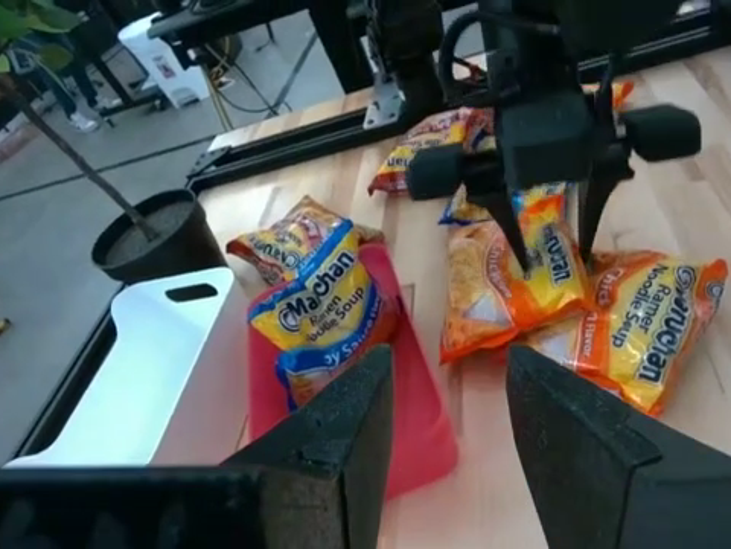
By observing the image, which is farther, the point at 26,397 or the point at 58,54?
the point at 26,397

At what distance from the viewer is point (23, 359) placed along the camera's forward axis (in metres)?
2.49

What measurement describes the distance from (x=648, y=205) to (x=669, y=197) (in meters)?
0.02

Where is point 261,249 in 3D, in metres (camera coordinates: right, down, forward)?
(-0.109, -0.026, 0.532)

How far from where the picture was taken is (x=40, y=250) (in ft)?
10.99

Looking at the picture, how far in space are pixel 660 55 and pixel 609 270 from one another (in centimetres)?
40.0

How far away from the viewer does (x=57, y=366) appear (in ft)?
7.68

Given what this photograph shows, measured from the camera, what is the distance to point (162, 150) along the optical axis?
3.86 m

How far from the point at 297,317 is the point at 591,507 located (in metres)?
0.30

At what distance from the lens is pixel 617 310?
308 mm

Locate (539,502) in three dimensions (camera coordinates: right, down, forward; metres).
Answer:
(0.031, 0.040, 0.084)

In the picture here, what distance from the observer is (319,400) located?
0.257 feet

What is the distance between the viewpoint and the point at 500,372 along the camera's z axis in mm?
359

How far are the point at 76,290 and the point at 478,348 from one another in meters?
2.93

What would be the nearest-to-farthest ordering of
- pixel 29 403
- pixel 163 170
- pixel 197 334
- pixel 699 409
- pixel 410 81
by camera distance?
pixel 699 409 < pixel 197 334 < pixel 410 81 < pixel 29 403 < pixel 163 170

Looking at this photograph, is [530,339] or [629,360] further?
[530,339]

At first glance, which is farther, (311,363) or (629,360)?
(311,363)

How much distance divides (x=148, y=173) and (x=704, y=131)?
12.274 ft

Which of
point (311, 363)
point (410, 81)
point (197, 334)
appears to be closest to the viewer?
point (311, 363)

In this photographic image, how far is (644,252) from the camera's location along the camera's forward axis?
335 millimetres

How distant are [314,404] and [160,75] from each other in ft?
16.86

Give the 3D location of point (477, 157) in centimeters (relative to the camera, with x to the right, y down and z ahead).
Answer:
(7.9, -8.2, 34.2)

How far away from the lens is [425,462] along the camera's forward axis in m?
0.30
